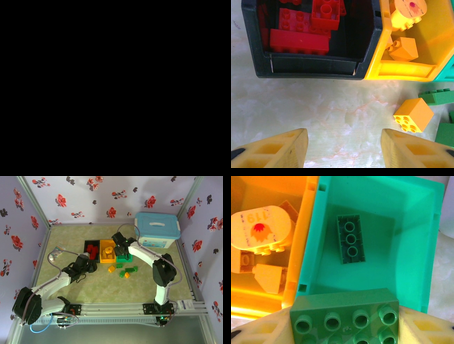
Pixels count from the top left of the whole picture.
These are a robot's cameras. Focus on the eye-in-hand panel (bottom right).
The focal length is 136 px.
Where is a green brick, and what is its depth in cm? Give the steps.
Location: (344, 310)
Endpoints: (290, 316), (398, 316)
Size in pixels = 398 - 290 = 108 px
Real size: about 5.8 cm
Distance = focal length * real size / size in pixels = 136 * 5.8 / 108 = 7.3 cm
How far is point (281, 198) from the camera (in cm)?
18.9
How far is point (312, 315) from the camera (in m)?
0.071
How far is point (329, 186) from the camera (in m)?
0.122
